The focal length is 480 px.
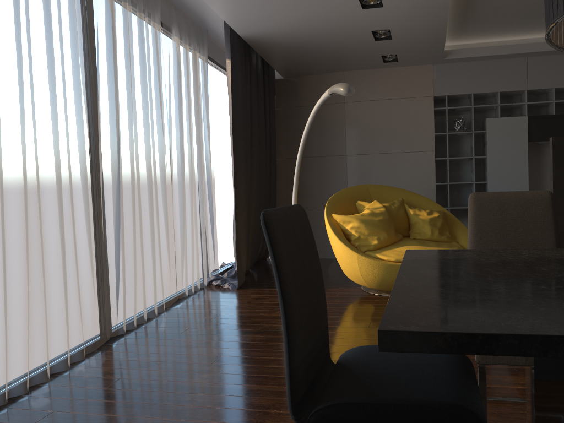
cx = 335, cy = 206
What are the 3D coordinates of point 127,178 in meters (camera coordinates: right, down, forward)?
(-1.52, -0.20, 3.53)

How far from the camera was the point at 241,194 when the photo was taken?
16.6 ft

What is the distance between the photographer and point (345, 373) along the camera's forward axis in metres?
1.40

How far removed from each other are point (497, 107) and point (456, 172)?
970 millimetres

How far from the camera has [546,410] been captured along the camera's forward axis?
1271 mm

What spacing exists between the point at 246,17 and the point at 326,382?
143 inches

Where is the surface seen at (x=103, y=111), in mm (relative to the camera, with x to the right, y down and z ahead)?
(-1577, -647, 3294)

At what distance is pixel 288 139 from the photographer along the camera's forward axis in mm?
6743

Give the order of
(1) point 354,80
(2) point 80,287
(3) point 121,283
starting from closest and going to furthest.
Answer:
(2) point 80,287, (3) point 121,283, (1) point 354,80

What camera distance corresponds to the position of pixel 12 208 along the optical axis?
244 centimetres

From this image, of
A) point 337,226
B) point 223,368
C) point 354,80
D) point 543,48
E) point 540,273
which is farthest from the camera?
point 354,80

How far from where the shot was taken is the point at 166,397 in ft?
7.83

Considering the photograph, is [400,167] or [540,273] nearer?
[540,273]

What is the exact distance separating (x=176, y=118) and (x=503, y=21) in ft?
11.6

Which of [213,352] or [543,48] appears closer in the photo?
[213,352]

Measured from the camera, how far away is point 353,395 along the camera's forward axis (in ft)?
4.05

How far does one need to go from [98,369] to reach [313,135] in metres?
4.40

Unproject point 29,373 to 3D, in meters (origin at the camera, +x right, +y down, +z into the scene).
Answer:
(-1.61, 0.88, 2.55)

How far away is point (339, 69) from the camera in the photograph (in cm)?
630

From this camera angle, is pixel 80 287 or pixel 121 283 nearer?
pixel 80 287

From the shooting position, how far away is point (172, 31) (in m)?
4.39

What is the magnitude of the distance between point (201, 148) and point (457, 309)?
429 centimetres

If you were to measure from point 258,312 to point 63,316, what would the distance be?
4.97 ft
